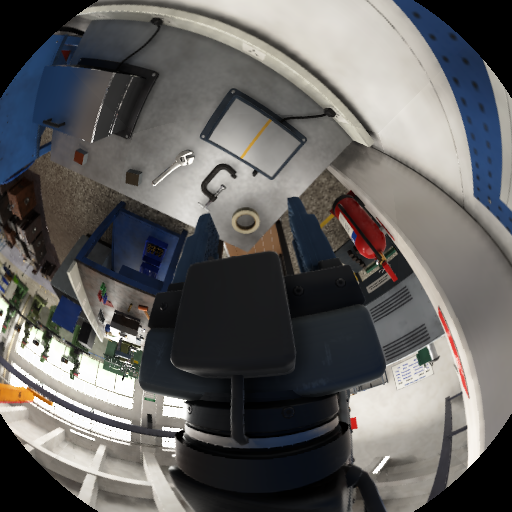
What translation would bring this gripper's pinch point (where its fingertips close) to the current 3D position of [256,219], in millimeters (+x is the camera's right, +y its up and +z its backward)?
(6, 111, -550)

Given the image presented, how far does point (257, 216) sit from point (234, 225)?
101 millimetres

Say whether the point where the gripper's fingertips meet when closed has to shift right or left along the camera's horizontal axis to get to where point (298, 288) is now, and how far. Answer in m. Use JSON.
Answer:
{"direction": "right", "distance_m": 0.021}

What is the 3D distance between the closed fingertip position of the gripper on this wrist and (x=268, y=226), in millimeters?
618

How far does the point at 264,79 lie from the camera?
35.6 cm

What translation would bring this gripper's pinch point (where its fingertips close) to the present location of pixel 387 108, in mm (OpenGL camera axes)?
(279, 275, -60)

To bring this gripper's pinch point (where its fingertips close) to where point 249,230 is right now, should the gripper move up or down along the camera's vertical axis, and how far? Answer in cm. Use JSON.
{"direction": "up", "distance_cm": 7.2}

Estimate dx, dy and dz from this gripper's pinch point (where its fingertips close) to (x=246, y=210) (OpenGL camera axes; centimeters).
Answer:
(-3.2, 14.0, -51.9)

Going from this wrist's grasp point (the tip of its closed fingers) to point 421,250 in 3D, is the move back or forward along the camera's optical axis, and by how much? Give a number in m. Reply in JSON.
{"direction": "forward", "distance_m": 0.125}

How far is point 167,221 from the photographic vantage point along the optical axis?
64.62 inches

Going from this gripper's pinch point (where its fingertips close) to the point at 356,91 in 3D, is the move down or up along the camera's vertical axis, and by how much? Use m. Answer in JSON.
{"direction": "up", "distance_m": 0.347}

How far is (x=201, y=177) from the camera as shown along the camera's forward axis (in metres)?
0.588

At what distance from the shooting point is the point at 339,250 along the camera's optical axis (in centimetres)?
167.2

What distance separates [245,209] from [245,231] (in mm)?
101

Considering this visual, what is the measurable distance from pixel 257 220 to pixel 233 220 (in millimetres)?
95

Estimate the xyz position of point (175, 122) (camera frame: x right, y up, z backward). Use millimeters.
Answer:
(-260, 431, -432)

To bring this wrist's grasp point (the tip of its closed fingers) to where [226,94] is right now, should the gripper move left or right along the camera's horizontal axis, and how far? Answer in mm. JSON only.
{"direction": "left", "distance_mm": 83}

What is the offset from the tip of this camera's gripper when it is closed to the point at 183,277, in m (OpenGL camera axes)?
(-0.038, -0.046, 0.056)

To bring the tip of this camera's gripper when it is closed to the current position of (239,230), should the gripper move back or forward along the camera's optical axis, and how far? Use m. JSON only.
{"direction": "forward", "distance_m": 0.584}

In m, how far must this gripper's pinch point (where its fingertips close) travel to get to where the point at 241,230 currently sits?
0.592
